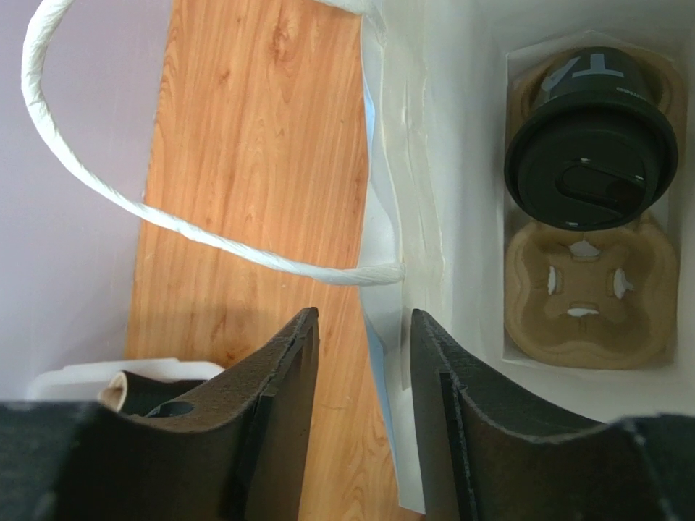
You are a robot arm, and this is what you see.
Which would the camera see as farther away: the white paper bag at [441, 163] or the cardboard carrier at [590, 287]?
In this photo, of the white paper bag at [441, 163] and the cardboard carrier at [590, 287], the more distant one is the cardboard carrier.
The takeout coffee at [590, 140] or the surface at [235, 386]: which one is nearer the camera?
In the comparison between the takeout coffee at [590, 140] and the surface at [235, 386], the closer to the camera is the surface at [235, 386].
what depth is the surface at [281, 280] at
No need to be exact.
The range from the camera to the surface at [281, 280] is 18 inches.
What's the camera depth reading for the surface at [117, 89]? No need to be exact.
In this image, the depth of the surface at [117, 89] is roughly 19 inches.
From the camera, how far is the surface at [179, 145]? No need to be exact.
Looking through the camera, the surface at [179, 145] is about 20 inches away.
